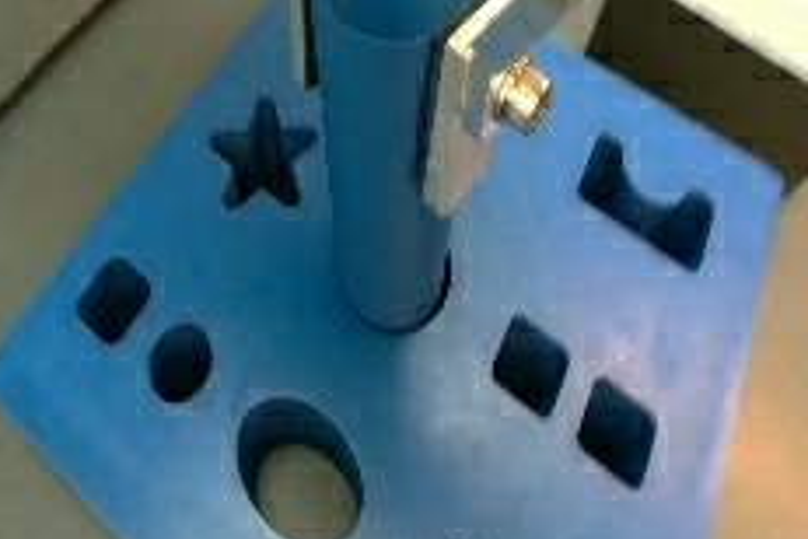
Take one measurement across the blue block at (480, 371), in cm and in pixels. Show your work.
True span: about 24.4 cm
Opposite edges: (52, 282), (730, 423)
Span in pixels = sqrt((730 - 52)^2 + (423 - 282)^2) = 693 px
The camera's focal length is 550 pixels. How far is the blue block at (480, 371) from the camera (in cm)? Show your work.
Depth = focal length * true span / span in pixels = 550 * 24.4 / 693 = 19.4 cm
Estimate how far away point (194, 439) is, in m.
0.181
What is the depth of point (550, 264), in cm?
20.8
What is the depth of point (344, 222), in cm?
16.5
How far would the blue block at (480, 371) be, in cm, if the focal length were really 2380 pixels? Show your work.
Depth = focal length * true span / span in pixels = 2380 * 24.4 / 693 = 83.8 cm
